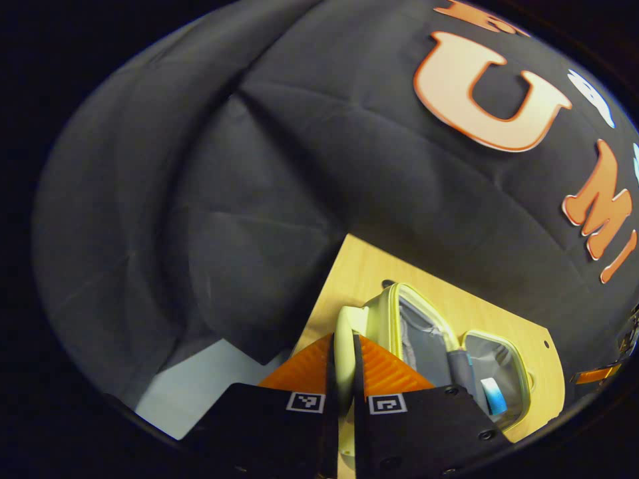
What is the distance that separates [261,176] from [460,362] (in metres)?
0.554

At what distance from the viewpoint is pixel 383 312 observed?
16.1 cm

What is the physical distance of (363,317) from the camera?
6.39 inches

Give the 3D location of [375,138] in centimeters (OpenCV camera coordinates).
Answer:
(10.7, -23.5, 37.9)

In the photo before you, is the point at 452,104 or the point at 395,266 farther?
the point at 395,266

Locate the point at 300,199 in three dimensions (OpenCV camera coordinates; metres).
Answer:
(-0.048, -0.113, 0.517)

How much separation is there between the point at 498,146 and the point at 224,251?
2.299ft

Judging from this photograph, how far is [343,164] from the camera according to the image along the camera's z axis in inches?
17.10

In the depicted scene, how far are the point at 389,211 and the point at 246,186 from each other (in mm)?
342

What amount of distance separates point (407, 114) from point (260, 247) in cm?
50.1

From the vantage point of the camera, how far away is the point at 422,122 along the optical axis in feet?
1.071

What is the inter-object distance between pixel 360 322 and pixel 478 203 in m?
0.421

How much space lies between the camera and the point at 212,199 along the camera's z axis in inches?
17.91

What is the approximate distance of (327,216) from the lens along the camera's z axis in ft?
1.792

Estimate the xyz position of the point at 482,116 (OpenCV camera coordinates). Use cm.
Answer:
(30.5, -28.1, 25.6)

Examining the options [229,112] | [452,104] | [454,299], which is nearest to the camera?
[452,104]

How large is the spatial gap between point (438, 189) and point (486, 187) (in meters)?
0.115

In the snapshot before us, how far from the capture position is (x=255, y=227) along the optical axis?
1.743ft

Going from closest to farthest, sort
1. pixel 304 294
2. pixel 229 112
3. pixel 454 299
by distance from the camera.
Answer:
pixel 229 112, pixel 454 299, pixel 304 294

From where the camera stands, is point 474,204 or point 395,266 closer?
point 474,204

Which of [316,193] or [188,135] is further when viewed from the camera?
[316,193]

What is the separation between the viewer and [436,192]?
402mm

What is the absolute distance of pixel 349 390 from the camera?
0.231 feet
